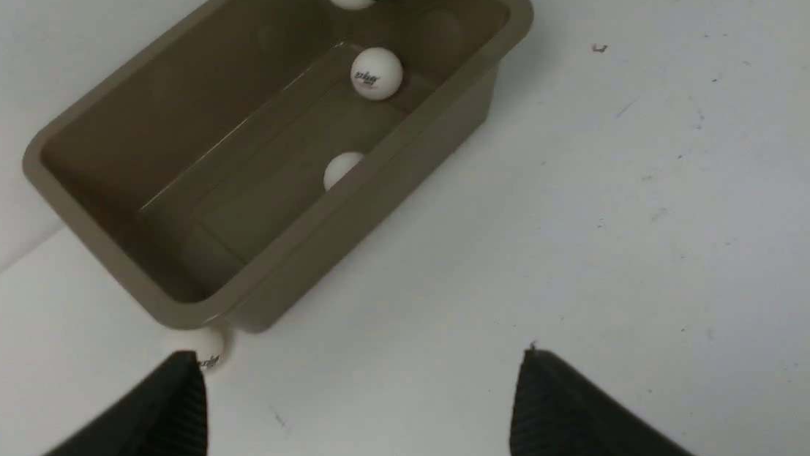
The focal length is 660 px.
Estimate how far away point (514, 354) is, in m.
0.39
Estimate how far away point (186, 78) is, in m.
0.49
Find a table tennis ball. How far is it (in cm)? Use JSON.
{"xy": [375, 66], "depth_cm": 49.9}
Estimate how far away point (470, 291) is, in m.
0.42
